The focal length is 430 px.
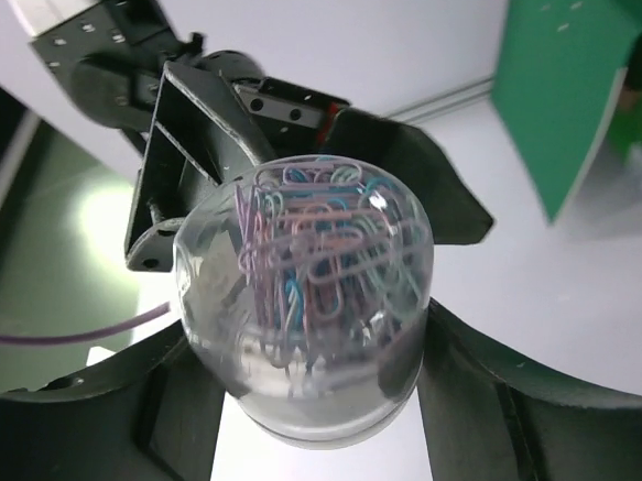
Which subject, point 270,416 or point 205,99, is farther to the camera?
point 205,99

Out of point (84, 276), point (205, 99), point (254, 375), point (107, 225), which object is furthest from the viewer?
point (107, 225)

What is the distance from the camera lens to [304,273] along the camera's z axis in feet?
0.295

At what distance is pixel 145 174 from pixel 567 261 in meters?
0.603

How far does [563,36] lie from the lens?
0.512 meters

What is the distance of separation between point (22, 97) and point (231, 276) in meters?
0.845

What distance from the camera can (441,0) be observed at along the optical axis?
26.46 inches

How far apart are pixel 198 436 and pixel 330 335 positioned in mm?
46

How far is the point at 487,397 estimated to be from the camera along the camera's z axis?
0.078 m

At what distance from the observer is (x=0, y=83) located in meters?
0.707

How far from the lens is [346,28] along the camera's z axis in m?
0.702

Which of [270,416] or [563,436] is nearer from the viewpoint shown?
[563,436]

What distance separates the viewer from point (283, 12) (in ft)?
2.220

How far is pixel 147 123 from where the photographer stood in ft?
0.847

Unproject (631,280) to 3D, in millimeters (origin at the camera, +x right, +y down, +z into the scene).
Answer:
(410, 53, 563)

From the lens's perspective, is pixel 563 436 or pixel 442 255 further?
pixel 442 255

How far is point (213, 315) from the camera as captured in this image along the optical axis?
94 millimetres

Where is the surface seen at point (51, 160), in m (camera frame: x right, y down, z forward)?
(-1.238, -0.368, 1.957)

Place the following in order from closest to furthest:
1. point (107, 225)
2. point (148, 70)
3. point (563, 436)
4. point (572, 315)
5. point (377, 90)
point (563, 436) < point (148, 70) < point (572, 315) < point (377, 90) < point (107, 225)

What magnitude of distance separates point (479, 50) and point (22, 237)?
181.4cm

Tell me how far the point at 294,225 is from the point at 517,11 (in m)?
0.685

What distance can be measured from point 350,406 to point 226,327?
32mm

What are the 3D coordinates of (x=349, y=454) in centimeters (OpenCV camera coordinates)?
(3.9, 29.5, 58.5)
